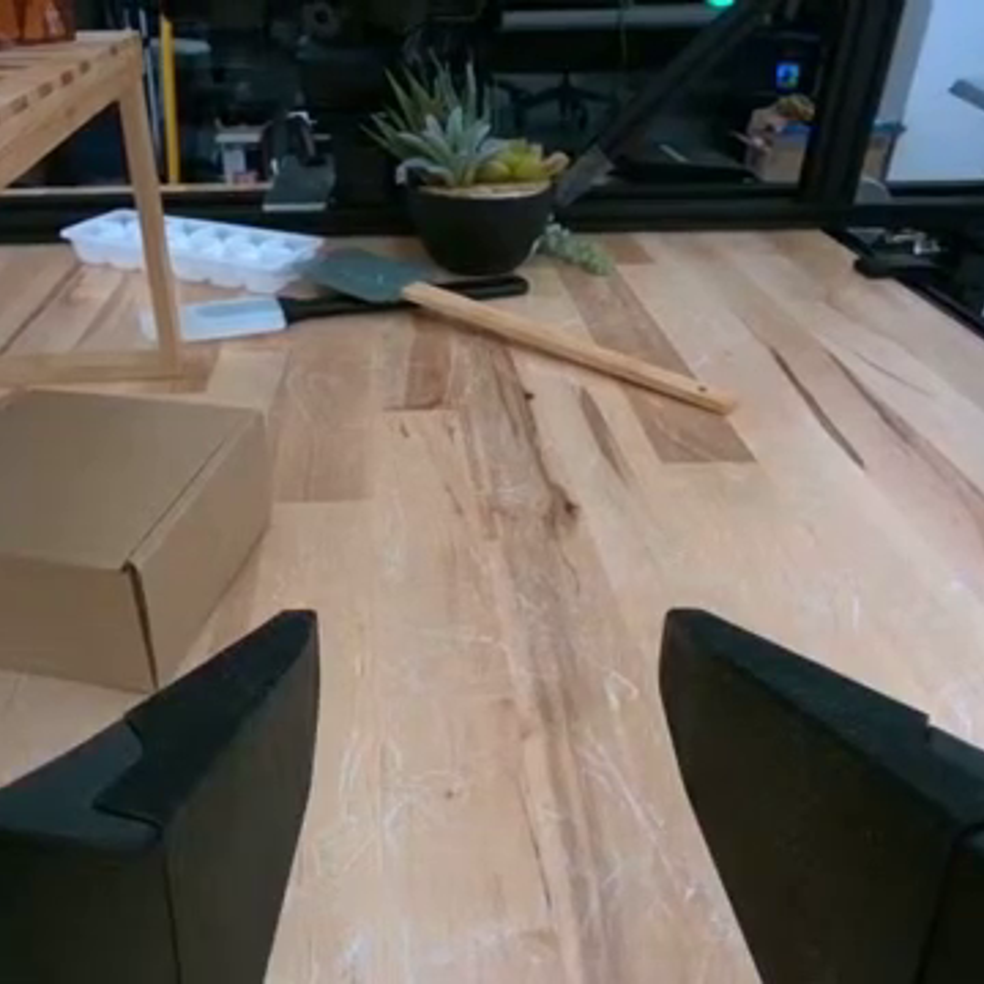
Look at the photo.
The lateral offset of the small cardboard box near [50, 548] from the gripper fingertips is 11.9 cm to the left.
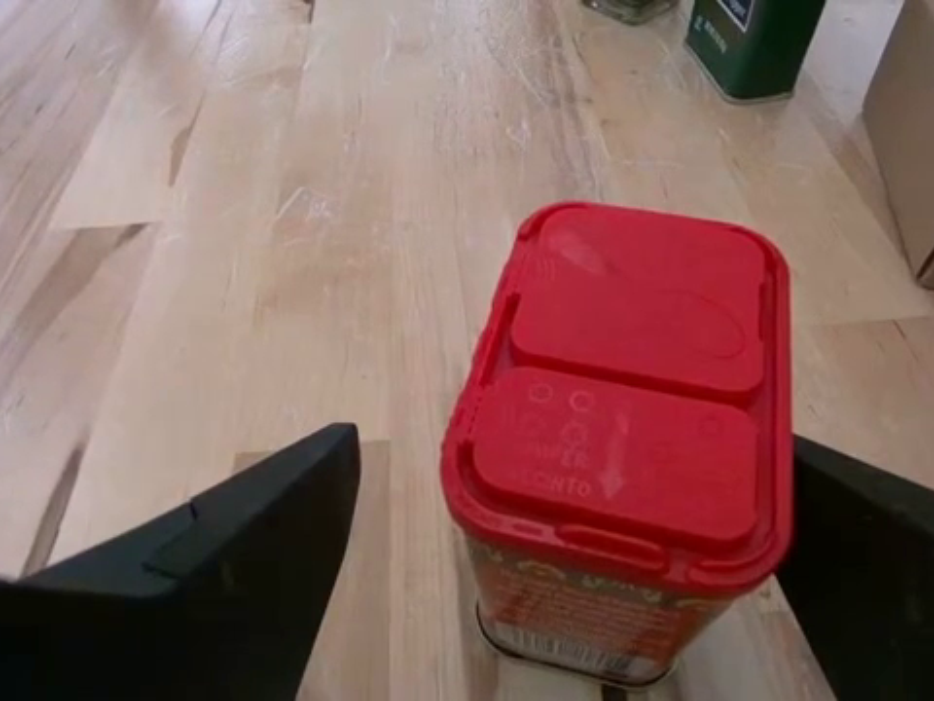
The lateral offset of the red lid from the gripper fingertips is 0.5 cm to the right.
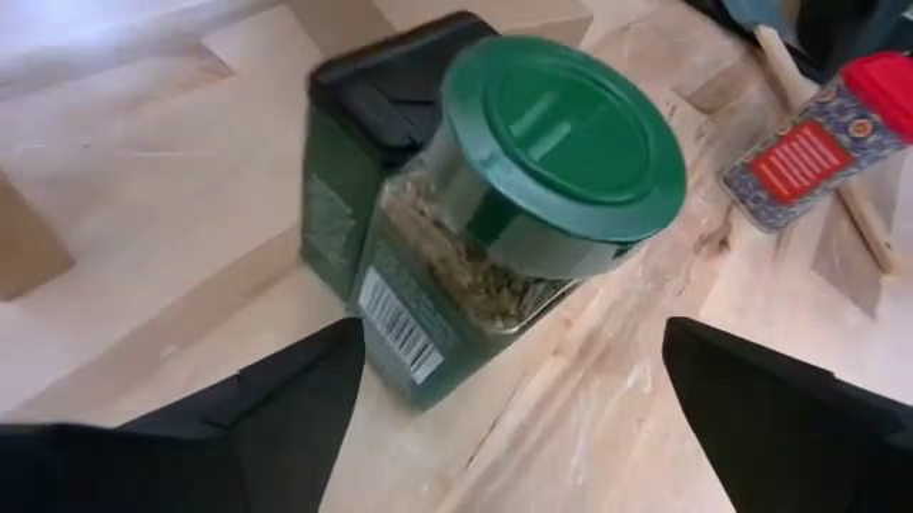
The lateral offset of the green round jar from the gripper fingertips is 0.6 cm to the right.
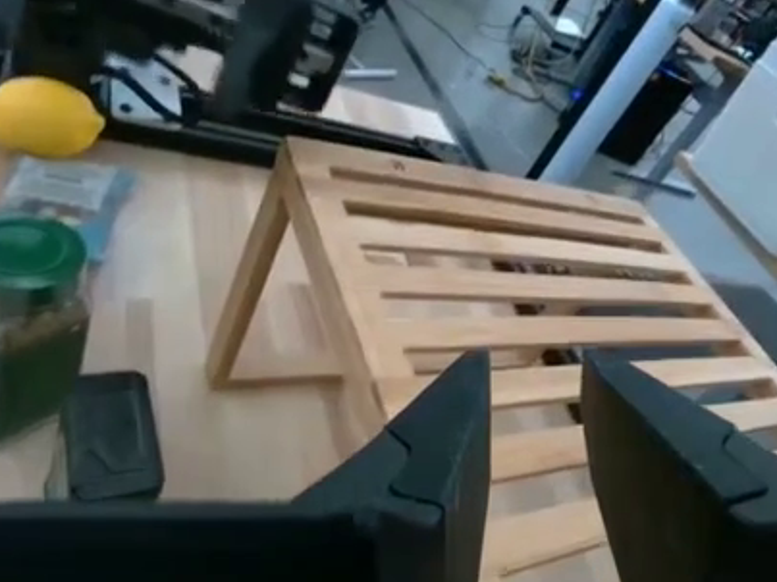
The lateral offset of the green jar from the gripper fingertips is 19.2 cm to the left.
